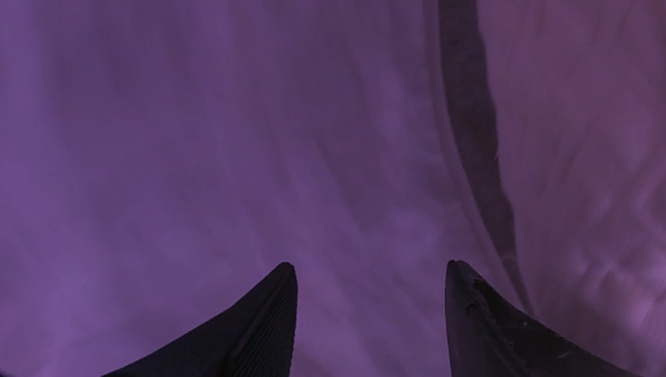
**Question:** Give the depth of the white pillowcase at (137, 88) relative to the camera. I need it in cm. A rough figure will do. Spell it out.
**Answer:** Sixteen centimetres.

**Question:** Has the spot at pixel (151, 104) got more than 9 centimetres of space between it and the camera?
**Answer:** Yes.

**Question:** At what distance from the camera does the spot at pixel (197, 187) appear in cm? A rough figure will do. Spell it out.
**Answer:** Seventeen centimetres.

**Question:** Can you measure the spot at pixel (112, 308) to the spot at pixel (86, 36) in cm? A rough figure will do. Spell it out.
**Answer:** Eight centimetres.

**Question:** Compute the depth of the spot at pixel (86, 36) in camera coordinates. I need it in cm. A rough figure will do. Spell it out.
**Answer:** Fifteen centimetres.

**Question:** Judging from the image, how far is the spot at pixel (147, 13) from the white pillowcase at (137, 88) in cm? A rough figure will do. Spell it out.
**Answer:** Two centimetres.

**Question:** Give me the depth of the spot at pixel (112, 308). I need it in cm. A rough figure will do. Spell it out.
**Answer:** Seventeen centimetres.

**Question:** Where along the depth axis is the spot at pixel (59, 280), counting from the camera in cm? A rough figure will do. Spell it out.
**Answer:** Sixteen centimetres.

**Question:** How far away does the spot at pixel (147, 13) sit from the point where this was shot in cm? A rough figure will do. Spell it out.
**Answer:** Sixteen centimetres.

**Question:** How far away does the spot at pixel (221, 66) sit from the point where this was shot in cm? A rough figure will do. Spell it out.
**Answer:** Sixteen centimetres.

